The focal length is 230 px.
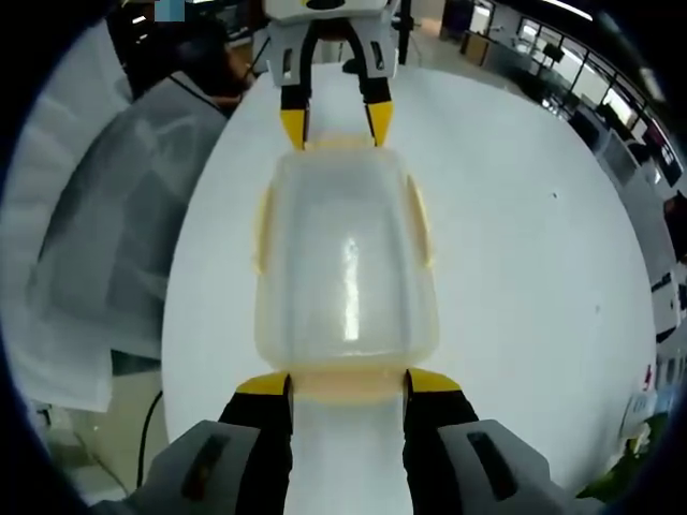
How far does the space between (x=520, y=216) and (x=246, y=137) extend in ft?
1.422

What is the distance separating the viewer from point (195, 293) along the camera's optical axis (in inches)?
8.18

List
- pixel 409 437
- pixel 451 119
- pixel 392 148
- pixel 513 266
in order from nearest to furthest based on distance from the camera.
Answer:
pixel 409 437
pixel 513 266
pixel 392 148
pixel 451 119

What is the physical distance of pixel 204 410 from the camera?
160 mm

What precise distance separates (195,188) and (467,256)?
369 mm

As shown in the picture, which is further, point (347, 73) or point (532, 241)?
point (347, 73)

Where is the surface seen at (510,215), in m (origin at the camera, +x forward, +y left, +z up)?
(0.243, -0.219, 0.065)

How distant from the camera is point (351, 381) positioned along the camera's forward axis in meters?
0.113

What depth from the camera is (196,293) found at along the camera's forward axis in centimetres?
20.8

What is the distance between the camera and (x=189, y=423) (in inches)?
5.96

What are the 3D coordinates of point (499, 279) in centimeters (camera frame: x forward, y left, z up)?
(20.9, -16.7, -1.7)

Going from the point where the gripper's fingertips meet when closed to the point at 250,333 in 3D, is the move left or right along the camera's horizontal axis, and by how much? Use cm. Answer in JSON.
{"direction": "left", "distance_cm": 10.2}

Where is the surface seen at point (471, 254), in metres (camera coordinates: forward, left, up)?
(0.221, -0.135, 0.010)

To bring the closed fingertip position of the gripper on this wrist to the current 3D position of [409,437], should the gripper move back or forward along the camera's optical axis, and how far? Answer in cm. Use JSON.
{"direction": "back", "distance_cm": 6.4}

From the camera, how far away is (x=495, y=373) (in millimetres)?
171

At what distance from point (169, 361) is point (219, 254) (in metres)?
0.139

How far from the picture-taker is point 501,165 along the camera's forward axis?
0.925 feet

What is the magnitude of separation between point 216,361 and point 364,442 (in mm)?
159

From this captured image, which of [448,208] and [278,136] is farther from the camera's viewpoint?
[278,136]

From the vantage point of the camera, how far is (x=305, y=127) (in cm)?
16.8

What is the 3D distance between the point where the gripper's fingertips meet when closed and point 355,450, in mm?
112

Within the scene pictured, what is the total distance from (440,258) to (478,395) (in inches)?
5.77

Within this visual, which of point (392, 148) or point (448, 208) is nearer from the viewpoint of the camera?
point (448, 208)

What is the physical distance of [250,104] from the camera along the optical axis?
359 mm

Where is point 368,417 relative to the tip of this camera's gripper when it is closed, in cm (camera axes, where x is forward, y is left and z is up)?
(3.6, -0.7, -7.8)

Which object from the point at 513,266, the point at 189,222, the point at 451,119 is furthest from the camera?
the point at 451,119

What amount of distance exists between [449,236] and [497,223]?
8.0 centimetres
